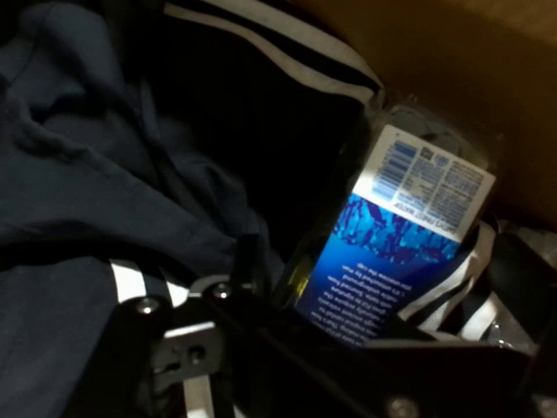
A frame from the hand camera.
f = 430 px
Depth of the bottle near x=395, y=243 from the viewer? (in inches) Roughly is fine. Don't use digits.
seven inches
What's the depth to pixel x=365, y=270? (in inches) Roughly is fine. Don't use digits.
seven inches
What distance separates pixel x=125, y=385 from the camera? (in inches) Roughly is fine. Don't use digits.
three inches
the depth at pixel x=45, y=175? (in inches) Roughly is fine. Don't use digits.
six inches
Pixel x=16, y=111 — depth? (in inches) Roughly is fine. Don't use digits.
six inches
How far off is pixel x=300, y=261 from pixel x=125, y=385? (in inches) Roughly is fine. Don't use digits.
five inches
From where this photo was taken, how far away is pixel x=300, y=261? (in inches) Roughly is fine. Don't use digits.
eight inches
